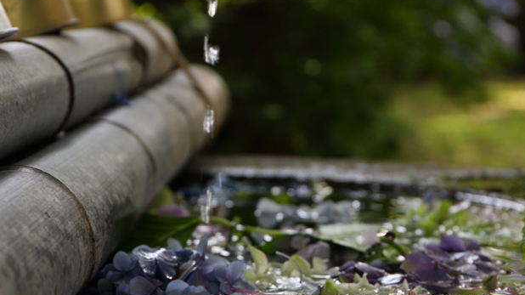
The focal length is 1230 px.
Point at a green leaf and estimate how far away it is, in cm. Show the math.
Location: (158, 231)
Edges: (121, 240), (200, 221)
Size in pixels = √((200 - 121)² + (240 - 221)²) = 81 px
Real size ≈ 10.0 cm
Depth = focal length · real size / size in pixels = 1230 · 10.0 / 81 = 151.9 cm
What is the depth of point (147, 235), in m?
1.532
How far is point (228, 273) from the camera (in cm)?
133.7
